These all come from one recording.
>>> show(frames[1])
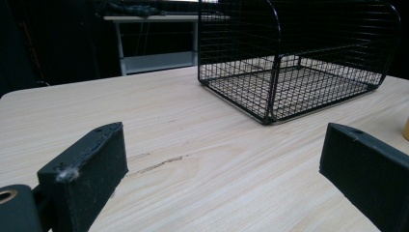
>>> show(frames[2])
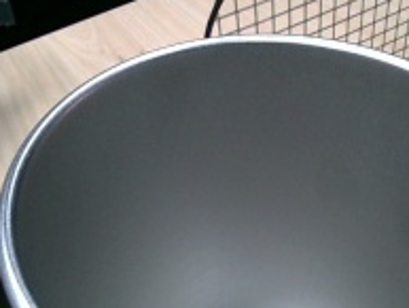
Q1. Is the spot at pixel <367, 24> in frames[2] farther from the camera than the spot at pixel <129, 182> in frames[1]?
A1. yes

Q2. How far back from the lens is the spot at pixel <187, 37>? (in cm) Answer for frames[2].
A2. 51.2 centimetres

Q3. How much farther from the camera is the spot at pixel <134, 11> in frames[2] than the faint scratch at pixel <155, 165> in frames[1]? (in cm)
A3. 35.0 centimetres

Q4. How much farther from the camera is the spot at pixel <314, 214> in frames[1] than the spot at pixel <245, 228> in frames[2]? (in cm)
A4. 5.2 centimetres

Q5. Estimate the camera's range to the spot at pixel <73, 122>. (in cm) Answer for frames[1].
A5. 29.5 centimetres

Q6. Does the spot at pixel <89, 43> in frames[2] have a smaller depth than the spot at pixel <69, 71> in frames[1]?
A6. yes

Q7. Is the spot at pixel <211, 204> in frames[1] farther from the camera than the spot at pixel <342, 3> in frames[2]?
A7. no

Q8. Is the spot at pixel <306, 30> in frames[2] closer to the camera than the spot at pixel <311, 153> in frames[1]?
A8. no

